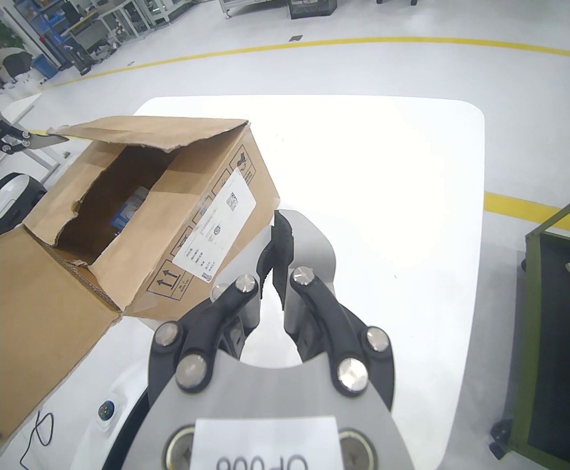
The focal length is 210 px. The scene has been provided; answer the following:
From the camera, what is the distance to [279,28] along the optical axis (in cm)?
226.2

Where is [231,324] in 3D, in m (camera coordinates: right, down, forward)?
(-0.017, 0.036, 0.077)

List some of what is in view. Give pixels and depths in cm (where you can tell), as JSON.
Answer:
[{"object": "green cart", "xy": [547, 338]}, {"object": "white label", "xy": [213, 232], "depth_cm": 25.3}]

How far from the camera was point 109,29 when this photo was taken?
378.3 centimetres

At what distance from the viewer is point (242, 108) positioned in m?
0.56

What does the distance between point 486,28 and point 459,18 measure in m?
0.27

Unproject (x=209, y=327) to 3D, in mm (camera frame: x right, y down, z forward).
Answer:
(-22, 33, 69)

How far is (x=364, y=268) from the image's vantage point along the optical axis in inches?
11.43

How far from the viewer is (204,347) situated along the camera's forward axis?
0.06 m

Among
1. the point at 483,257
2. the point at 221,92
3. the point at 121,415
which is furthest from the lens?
the point at 221,92

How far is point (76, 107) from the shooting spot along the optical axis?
2.91m

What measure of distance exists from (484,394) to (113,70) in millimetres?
5207

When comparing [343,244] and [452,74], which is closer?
[343,244]

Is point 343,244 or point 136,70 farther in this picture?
point 136,70

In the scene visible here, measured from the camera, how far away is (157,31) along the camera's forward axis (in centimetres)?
370.9

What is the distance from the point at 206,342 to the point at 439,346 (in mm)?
280

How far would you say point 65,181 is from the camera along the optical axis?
1.020ft

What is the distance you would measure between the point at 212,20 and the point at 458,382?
457.7cm
